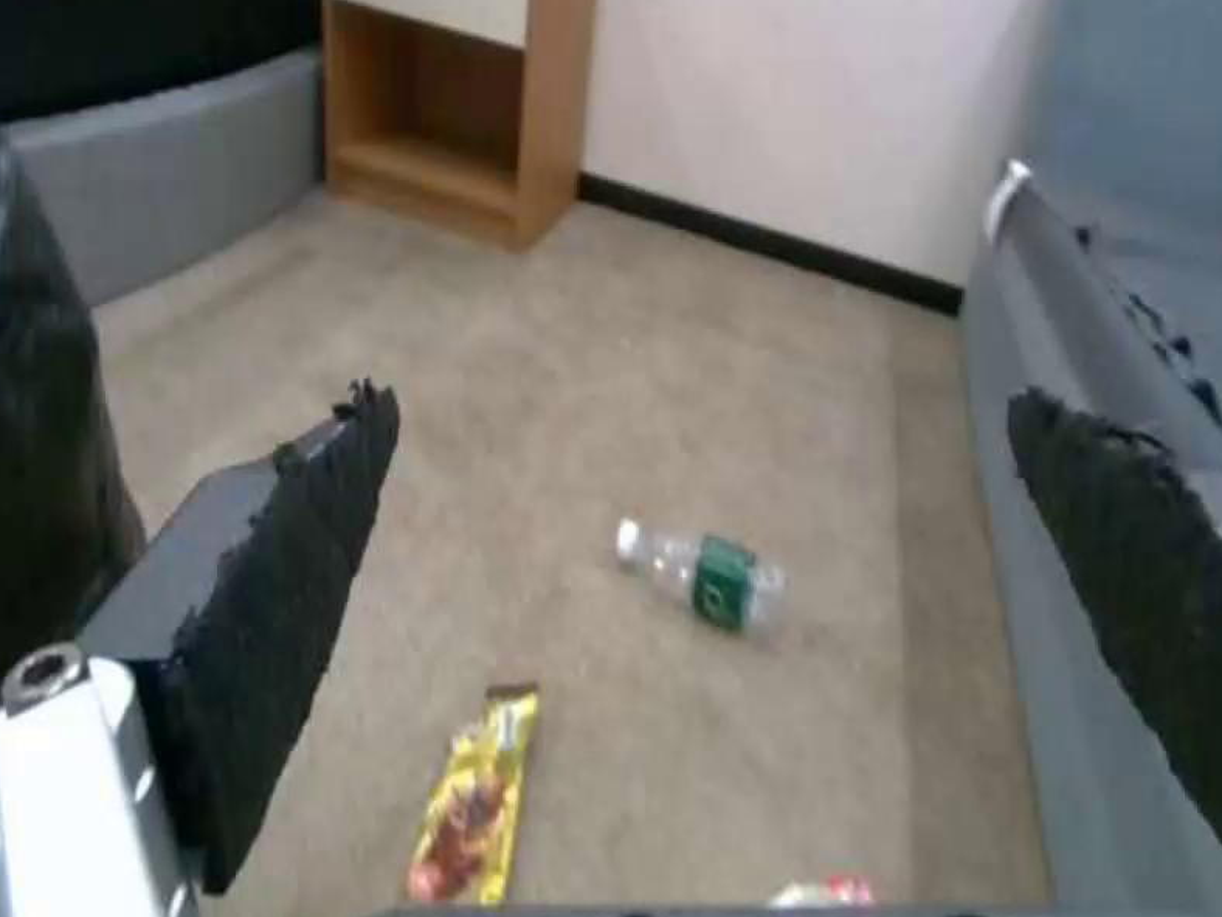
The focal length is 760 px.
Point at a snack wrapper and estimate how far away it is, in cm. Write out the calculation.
Location: (467, 840)
Edges: (437, 786), (519, 801)
Size in the image = √((519 - 437)² + (801 - 786)²) = 83 px
True size ≈ 6.7 cm
Depth = focal length × true size / size in the image = 760 × 6.7 / 83 = 61.3 cm
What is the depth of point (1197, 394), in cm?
56.8
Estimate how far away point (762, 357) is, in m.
1.262
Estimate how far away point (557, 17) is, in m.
1.367
